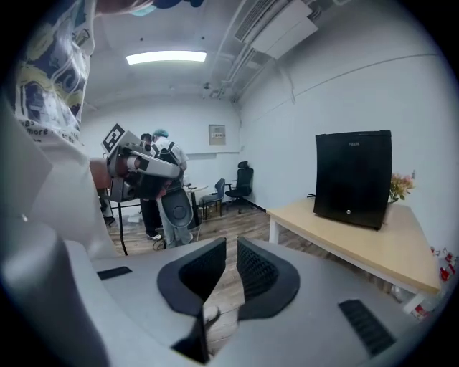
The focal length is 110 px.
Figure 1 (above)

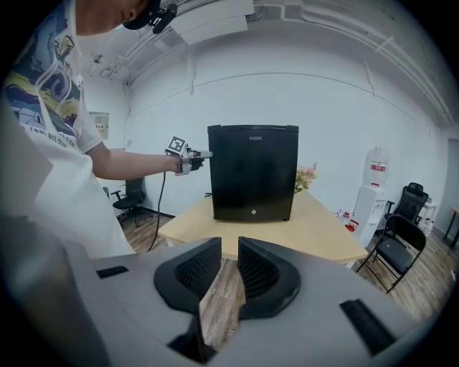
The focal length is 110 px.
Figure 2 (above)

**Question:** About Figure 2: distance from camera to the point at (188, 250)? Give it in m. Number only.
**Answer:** 0.08

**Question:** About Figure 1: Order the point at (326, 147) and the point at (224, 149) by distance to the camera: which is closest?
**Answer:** point at (326, 147)

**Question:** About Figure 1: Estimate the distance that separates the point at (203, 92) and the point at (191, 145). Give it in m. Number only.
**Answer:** 1.33

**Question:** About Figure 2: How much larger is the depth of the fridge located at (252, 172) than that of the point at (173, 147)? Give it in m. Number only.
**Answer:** 0.10

